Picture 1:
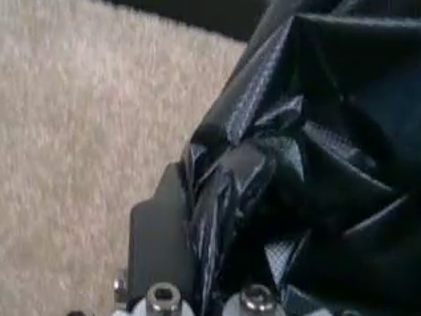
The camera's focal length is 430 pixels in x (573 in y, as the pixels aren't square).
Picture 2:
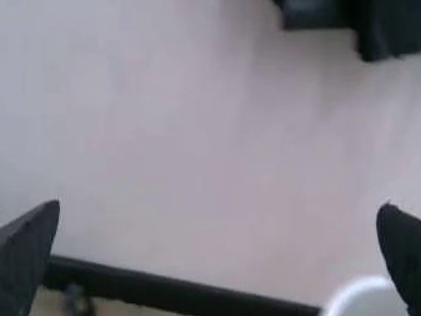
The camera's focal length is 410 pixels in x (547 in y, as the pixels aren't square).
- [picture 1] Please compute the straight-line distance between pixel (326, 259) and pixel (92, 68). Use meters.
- It comes to 0.305m.
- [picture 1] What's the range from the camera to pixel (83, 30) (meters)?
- The depth is 0.404m.
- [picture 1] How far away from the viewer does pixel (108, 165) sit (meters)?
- 0.340m.
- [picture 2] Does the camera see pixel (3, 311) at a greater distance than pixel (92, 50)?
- No.
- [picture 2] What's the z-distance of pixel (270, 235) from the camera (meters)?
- I'd estimate 0.617m.
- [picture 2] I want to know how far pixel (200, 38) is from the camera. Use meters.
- The camera is 0.477m from pixel (200, 38).
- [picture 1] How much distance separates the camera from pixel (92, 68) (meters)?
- Roughly 0.385m from the viewpoint.
